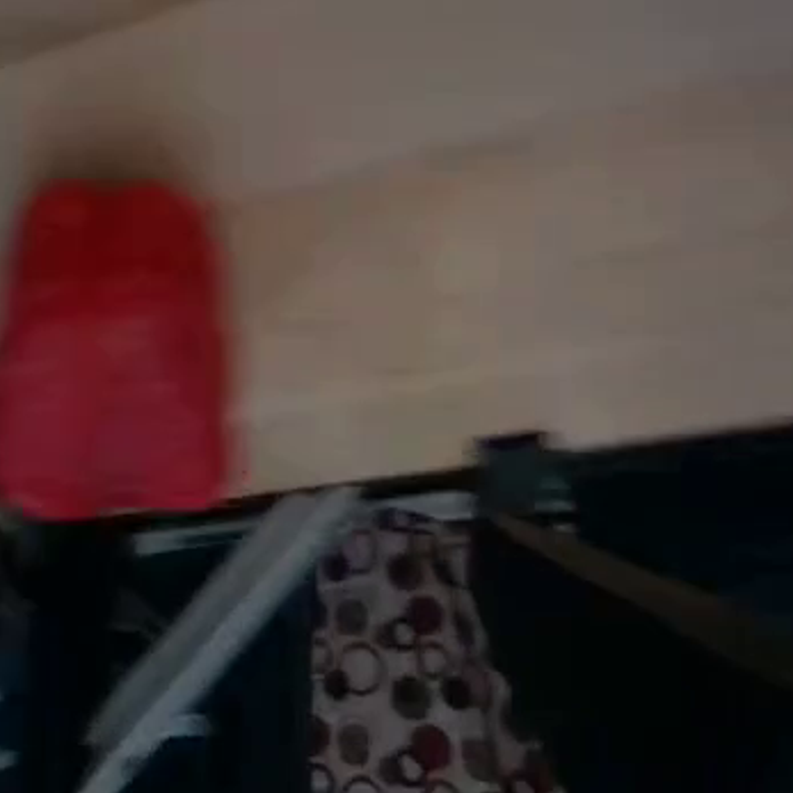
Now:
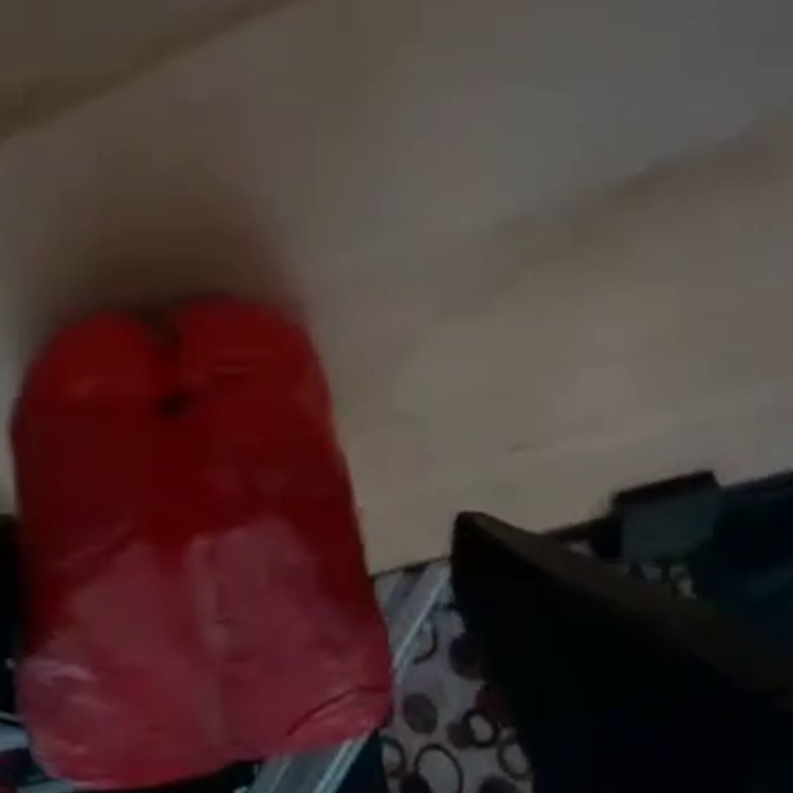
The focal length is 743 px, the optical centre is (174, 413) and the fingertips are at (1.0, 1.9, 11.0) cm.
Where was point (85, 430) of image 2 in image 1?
[52, 245]
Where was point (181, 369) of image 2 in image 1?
[115, 216]
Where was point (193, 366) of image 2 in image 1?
[130, 216]
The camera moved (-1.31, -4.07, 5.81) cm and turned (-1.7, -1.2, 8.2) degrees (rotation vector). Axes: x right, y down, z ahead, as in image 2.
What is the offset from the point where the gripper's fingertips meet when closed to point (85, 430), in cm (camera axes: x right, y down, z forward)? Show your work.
In image 1: (52, 245)
Lens distortion: small
With the camera's turn undone = (52, 245) rotated by (1.7, 1.2, -8.2) degrees = (43, 241)
Disparity in y = 241 - 430 = -189 px
Pixels from centre = 241 - 413 = -172 px
Depth = (focal length · move down - pixels from centre · move ahead) / disparity = (743 · (-4.07) - (-172) · 5.81) / (-189) = (-3024.01 - (-999.32)) / (-189) = -2024.69 / (-189) = 10.7 cm
Right of the camera = (x - centre x) · depth / focal length = (85 - 174) · 10.7 / 743 = -1.3 cm
Down from the camera = (y - centre y) · depth / focal length = (430 - 413) · 10.7 / 743 = 0.2 cm
From the fingertips = (right, down, depth) - fingertips = (-1.3, 0.2, 10.7) - (1.0, 1.9, 11.0) = (-2.3, -1.7, -0.3) cm
Would closing now pinch that exact spot? maybe
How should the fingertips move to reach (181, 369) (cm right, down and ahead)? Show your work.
In image 1: (115, 216)
Lens distortion: small
With the camera's turn undone = (115, 216) rotated by (1.7, 1.2, -8.2) degrees = (101, 202)
Disparity in y = 202 - 369 = -167 px
Pixels from centre = 202 - 413 = -211 px
Depth = (focal length · move down - pixels from centre · move ahead) / disparity = (743 · (-4.07) - (-211) · 5.81) / (-167) = (-3024.01 - (-1225.91)) / (-167) = -1798.1 / (-167) = 10.8 cm
Right of the camera = (x - centre x) · depth / focal length = (181 - 174) · 10.8 / 743 = 0.1 cm
Down from the camera = (y - centre y) · depth / focal length = (369 - 413) · 10.8 / 743 = -0.6 cm
From the fingertips = (right, down, depth) - fingertips = (0.1, -0.6, 10.8) - (1.0, 1.9, 11.0) = (-0.9, -2.5, -0.2) cm
Would closing now pinch that exact spot? no
